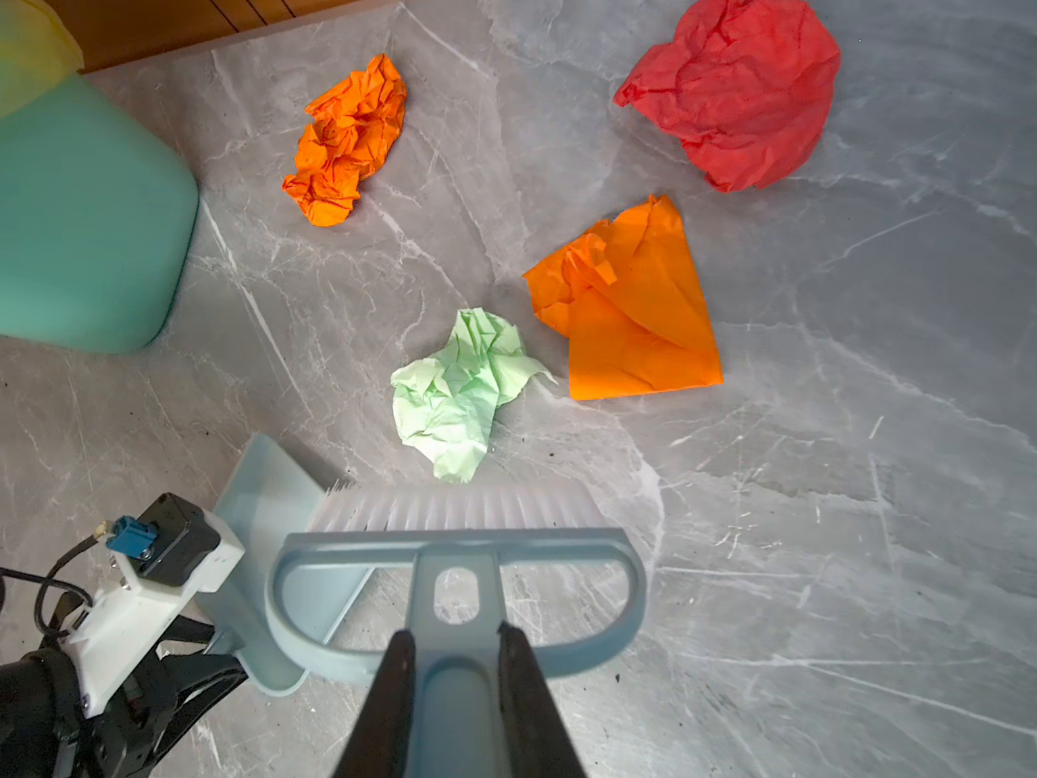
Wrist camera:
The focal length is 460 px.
1. I need the length of the orange scrap near (344,144). Measure in centimetres. A rough figure will do.
12 centimeters.
2. What's the depth of the orange scrap near (344,144) in this frame? Measure in centimetres. A rough figure will do.
34 centimeters.
